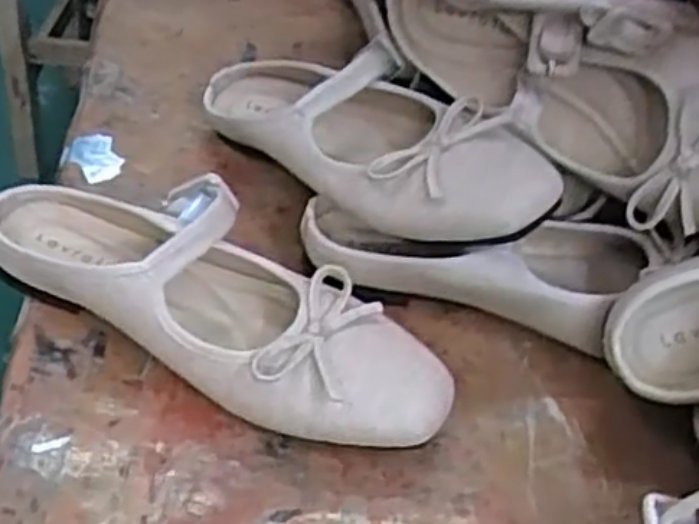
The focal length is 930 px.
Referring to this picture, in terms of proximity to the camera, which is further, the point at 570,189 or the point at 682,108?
the point at 570,189

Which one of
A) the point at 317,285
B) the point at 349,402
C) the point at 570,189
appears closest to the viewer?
the point at 349,402

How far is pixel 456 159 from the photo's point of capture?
1.476ft

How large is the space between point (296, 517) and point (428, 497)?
0.06 m

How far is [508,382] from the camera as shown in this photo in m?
0.46

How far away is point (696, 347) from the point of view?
423 mm

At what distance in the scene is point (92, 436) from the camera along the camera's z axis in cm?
41.6

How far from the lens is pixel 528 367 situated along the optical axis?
0.47m

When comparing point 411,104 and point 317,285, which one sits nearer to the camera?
point 317,285

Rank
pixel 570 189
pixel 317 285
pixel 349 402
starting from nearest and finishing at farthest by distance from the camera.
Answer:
pixel 349 402 → pixel 317 285 → pixel 570 189

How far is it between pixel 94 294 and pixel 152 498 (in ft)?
0.32

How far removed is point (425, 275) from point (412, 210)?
3.8 centimetres

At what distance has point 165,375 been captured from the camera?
1.435 feet

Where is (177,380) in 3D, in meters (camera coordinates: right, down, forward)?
(-0.081, 0.056, 0.435)

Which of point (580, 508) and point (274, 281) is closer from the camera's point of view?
point (580, 508)

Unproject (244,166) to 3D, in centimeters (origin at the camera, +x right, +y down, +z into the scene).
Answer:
(-6.3, -5.7, 55.3)

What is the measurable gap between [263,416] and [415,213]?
117mm

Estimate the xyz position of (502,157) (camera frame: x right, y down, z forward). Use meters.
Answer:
(0.071, -0.049, 0.437)

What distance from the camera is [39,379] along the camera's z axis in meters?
0.43

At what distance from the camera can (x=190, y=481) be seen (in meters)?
0.40

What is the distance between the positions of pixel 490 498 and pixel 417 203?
0.14 meters

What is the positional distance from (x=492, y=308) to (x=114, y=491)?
203 mm

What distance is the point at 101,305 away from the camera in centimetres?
42.7
